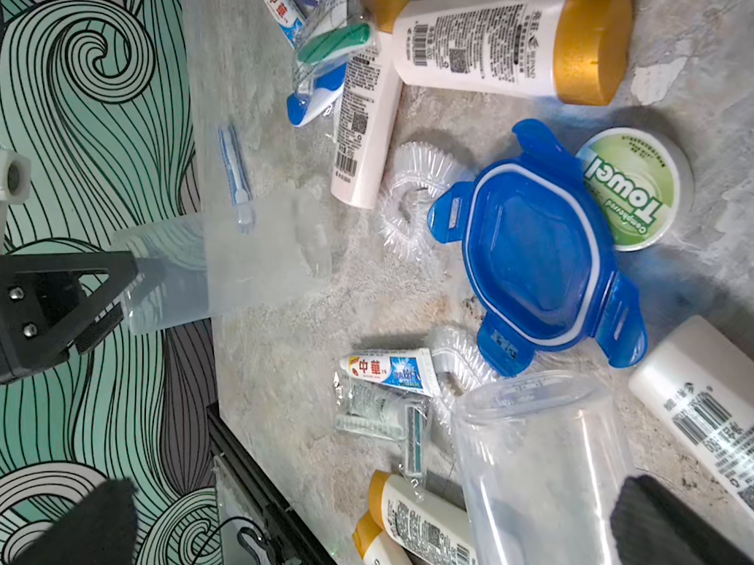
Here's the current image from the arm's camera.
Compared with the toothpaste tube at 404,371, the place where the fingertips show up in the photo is lower.
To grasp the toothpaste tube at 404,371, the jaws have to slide right.
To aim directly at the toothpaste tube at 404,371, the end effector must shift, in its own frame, down.
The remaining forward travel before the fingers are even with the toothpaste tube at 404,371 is 18.2 cm.
